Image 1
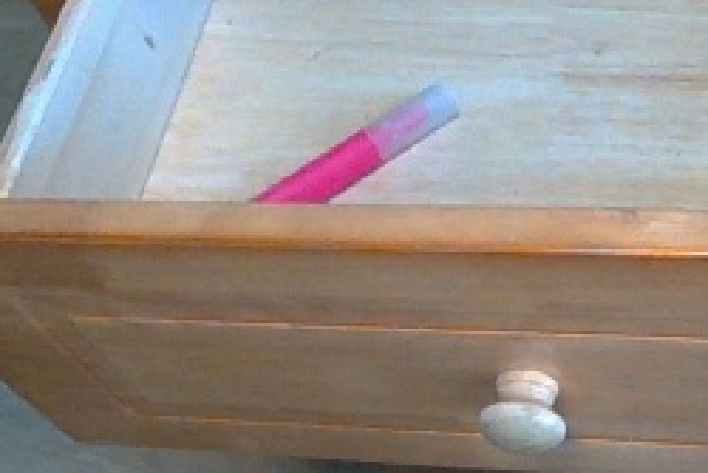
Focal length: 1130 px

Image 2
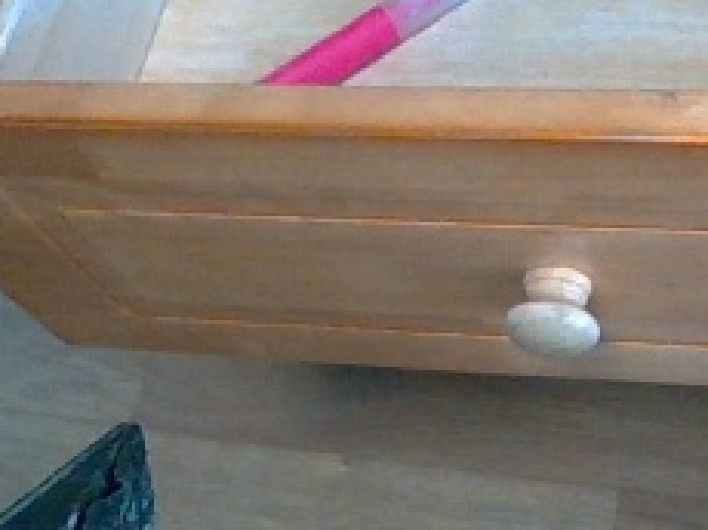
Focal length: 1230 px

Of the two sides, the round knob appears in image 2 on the right.
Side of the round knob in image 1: right.
